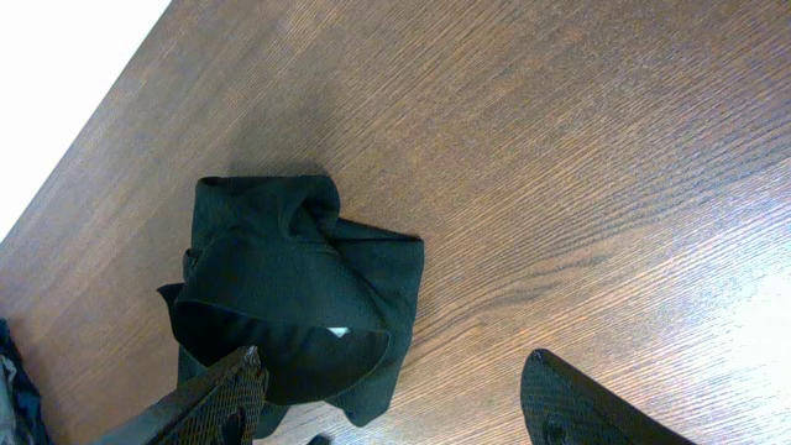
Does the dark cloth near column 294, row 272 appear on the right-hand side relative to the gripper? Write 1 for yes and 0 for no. 0
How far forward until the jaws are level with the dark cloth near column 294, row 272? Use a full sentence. The forward distance from the fingertips along the tool axis to the dark cloth near column 294, row 272 is 186 mm.
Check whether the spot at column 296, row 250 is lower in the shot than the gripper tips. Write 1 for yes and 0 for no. 0.
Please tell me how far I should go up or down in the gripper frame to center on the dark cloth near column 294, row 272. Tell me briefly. Shift 89 mm down.
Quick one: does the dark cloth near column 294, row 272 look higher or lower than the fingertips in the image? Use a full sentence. The dark cloth near column 294, row 272 is higher in the image.
